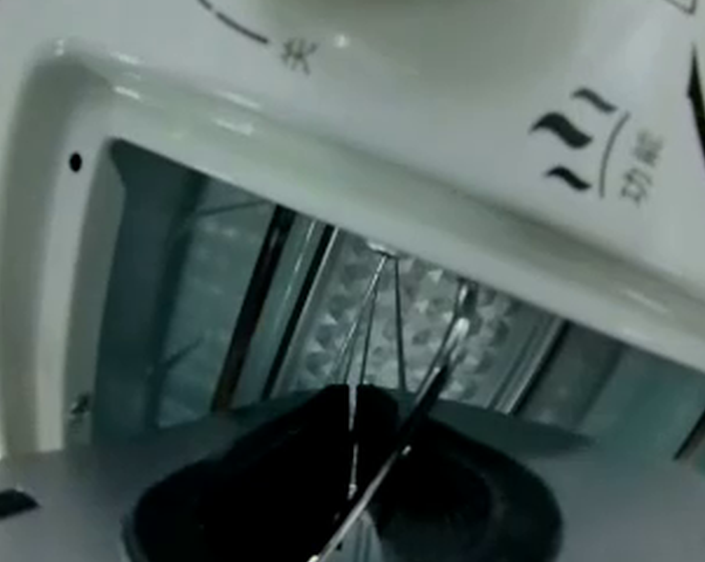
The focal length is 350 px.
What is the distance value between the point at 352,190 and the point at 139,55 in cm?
3.6

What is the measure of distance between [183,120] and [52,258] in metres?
0.034

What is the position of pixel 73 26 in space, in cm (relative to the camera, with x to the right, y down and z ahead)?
(-4.2, -3.6, 3.6)

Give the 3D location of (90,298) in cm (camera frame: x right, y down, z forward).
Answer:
(-4.9, 0.5, 5.8)

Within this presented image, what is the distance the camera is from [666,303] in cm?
4.6

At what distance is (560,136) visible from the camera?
0.037m

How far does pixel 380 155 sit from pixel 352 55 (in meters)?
0.013

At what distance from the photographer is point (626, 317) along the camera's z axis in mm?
49

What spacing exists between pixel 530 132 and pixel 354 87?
2.2 centimetres

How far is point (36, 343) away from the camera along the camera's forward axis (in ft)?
0.178

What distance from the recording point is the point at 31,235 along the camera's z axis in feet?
0.153

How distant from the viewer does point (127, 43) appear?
37 mm

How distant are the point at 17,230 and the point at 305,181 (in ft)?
0.162

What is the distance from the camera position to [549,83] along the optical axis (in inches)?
1.38

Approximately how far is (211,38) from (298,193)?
0.079 ft

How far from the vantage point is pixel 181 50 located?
3.8cm

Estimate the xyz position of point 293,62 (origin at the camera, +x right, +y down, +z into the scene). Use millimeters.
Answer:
(-7, -27, 38)

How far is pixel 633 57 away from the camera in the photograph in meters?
0.032
